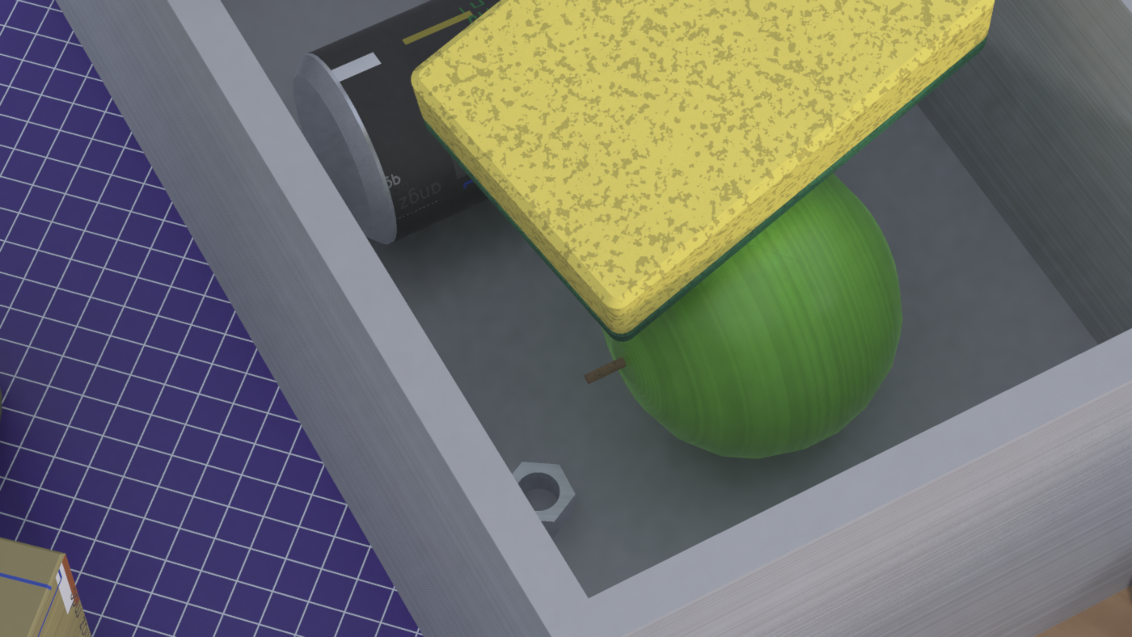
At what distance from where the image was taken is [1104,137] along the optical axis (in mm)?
698

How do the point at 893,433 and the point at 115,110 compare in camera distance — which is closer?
the point at 893,433

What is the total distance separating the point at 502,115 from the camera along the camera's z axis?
25.83 inches

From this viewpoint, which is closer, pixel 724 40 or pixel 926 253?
pixel 724 40

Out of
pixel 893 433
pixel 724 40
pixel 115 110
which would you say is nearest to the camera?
pixel 724 40

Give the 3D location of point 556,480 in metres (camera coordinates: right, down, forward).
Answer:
(-0.002, 0.040, 0.719)

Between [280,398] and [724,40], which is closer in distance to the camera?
[724,40]

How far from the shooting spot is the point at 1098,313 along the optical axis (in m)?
0.742

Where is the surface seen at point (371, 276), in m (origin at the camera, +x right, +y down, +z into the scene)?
(-0.041, -0.009, 0.622)

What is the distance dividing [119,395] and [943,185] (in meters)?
0.224

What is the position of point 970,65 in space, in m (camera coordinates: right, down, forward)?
(0.104, -0.065, 0.748)

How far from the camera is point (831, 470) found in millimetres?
730

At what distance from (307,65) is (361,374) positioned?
0.414 feet

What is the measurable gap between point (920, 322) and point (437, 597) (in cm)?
15.9

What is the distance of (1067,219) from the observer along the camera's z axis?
73.5cm

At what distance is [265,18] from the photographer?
31.66 inches

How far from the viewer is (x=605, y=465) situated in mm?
731

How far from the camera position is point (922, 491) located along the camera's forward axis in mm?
598

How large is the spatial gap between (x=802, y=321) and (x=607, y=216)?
2.29 inches

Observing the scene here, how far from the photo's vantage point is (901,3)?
0.657 m

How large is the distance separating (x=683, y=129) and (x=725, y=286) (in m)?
0.043

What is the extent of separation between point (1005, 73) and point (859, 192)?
0.060 metres

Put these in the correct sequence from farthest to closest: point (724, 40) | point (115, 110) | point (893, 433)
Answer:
point (115, 110) > point (893, 433) > point (724, 40)
